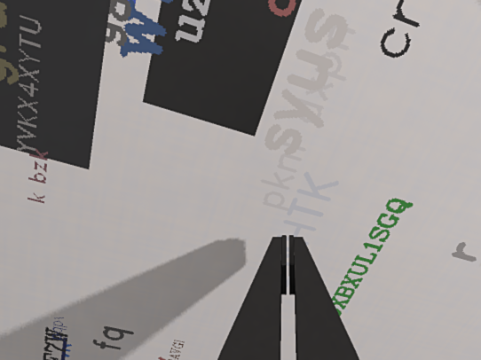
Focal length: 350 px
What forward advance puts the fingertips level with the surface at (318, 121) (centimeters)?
1.9 cm

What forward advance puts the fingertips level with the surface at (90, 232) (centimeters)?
1.6 cm

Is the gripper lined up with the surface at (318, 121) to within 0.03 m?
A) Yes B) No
B

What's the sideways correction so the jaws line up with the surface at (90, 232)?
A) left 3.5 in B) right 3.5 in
A

